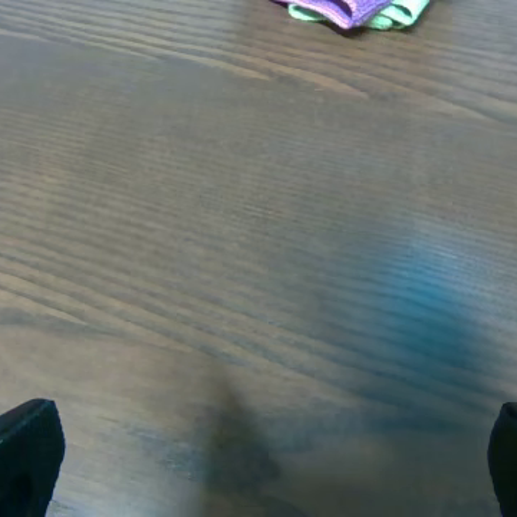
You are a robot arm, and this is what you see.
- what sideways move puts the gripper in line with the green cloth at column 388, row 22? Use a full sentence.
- The left/right gap between the gripper fingers and the green cloth measures 7.7 centimeters right.
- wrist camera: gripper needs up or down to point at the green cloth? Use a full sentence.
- For the fingers to point right at the green cloth, the wrist-cam view says move up.
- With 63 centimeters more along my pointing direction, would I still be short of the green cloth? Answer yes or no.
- no
